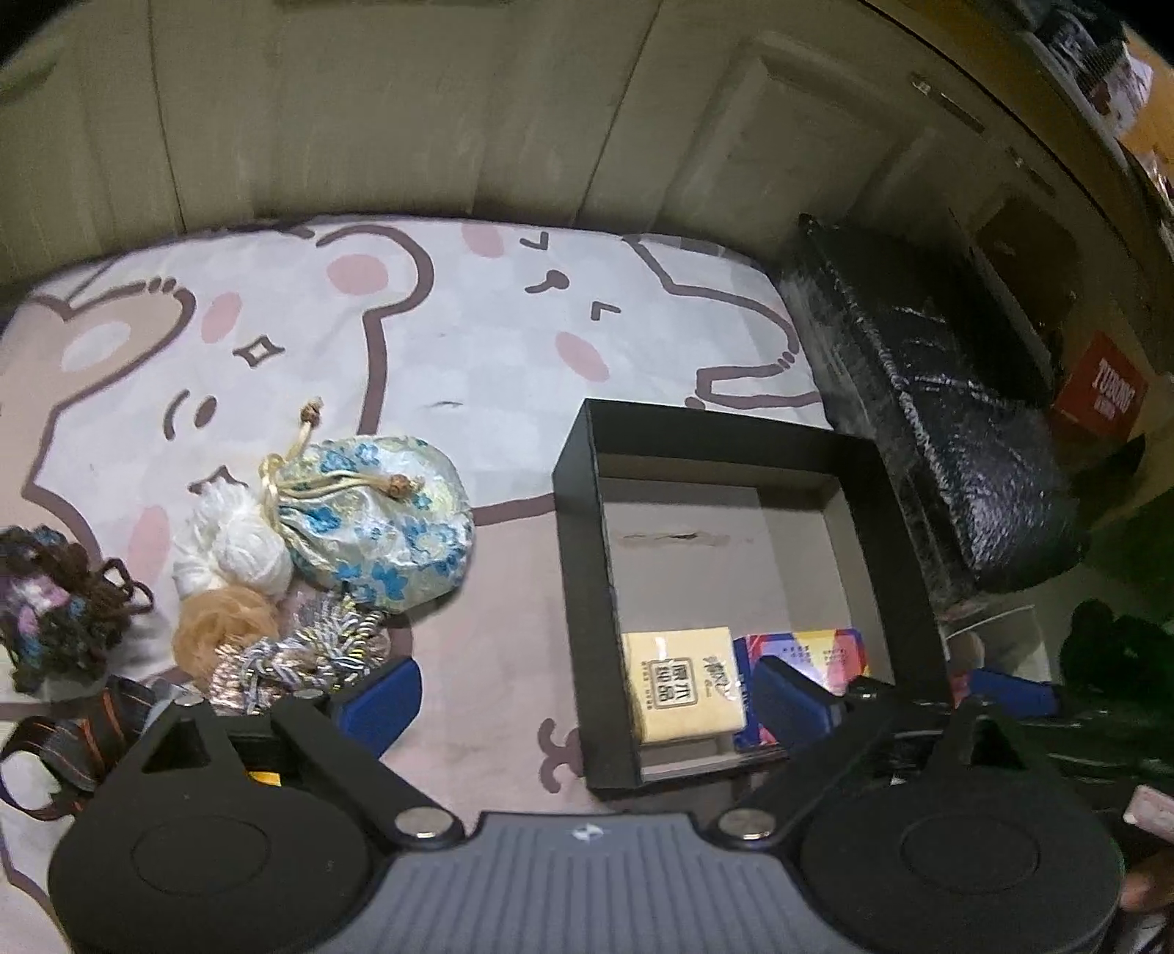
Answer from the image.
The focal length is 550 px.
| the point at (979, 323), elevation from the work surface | 9.3 cm |
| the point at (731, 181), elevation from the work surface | 7.7 cm |
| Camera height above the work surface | 26.6 cm |
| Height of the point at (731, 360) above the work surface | 0.0 cm |
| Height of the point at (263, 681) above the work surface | 7.8 cm |
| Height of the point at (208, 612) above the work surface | 5.6 cm |
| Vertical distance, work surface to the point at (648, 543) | 0.0 cm |
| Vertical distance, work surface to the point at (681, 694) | 3.3 cm |
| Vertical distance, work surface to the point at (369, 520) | 3.7 cm |
